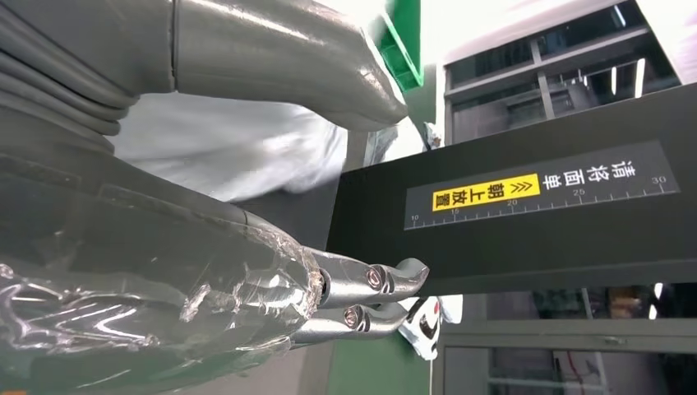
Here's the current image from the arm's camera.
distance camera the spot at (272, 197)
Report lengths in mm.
282 mm
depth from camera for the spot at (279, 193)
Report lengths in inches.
11.4 in
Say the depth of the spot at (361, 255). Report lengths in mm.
301 mm
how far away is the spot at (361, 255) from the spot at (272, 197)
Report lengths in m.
0.089 m
